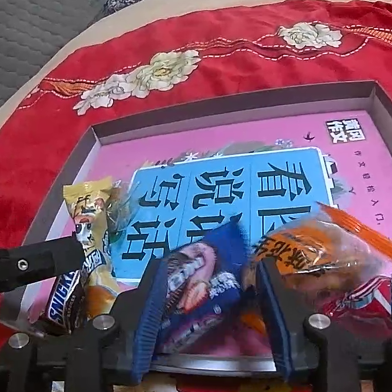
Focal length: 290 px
<question>Along the viewing direction, how far away is the orange packet at x=317, y=253 (inches)?</question>
<answer>5.0 inches</answer>
<question>quick check: the yellow packet at x=89, y=220 or the blue snack packet at x=203, y=286 closer to cam?</question>
<answer>the blue snack packet</answer>
<question>How much farther from the camera is the spot at x=314, y=192 than the spot at x=289, y=362 (inches)?</question>
<answer>5.1 inches</answer>
<question>Which is closer: the spot at x=32, y=66, the spot at x=195, y=310?</question>
<answer>the spot at x=195, y=310</answer>
<question>the depth at the spot at x=238, y=366 (inches)?</question>
<answer>4.5 inches</answer>
<question>How far off is the spot at x=97, y=64 from whoever took this picture (inches)?</question>
<answer>19.9 inches</answer>
<question>How far off is the spot at x=131, y=273 from whoever took this picture (inches)?</question>
<answer>7.7 inches</answer>
